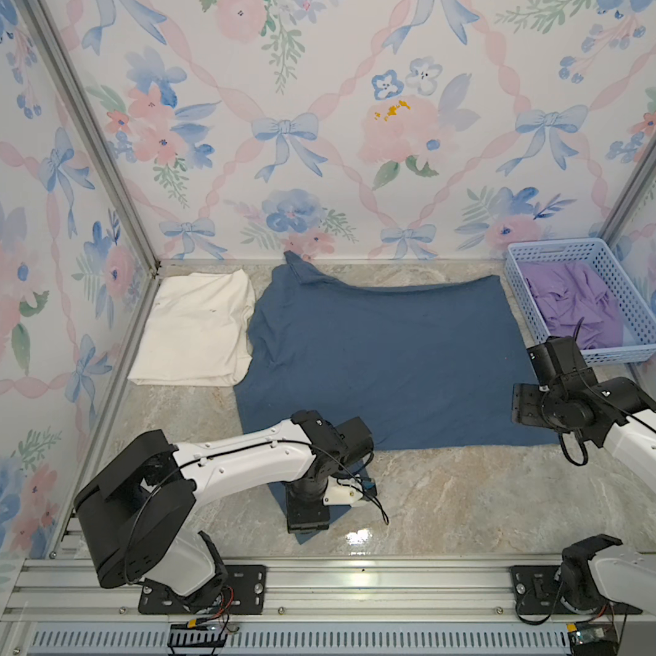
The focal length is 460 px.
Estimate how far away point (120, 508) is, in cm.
45.6
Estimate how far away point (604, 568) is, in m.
0.625
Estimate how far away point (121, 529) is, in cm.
44.3
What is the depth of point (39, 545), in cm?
83.1
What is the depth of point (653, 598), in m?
0.547
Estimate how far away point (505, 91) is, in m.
0.920
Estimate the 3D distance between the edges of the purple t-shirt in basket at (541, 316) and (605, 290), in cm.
20.7
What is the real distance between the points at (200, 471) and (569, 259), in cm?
108.4
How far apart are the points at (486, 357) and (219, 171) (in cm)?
74.1
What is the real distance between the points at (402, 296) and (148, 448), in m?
0.791
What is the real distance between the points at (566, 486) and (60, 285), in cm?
103.7
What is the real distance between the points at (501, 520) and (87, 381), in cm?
87.3
